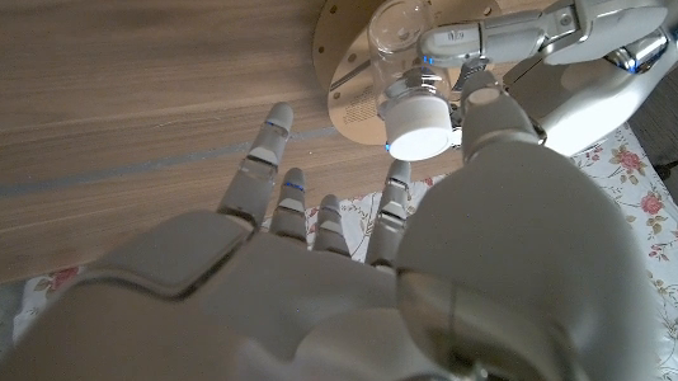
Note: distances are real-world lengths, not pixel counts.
1. distance the point at (95, 182) and the point at (603, 188)
114.9 cm.
2. Find the depth of the point at (603, 188).
75.9 cm.
3. How far away from the viewer does the point at (453, 5) sit?
22.8 cm.
4. What's the z-distance of the point at (367, 75) from the camera?
26.8 cm.
5. Between the point at (173, 32) and the point at (95, 182), which is nearer the lens?
The point at (173, 32).
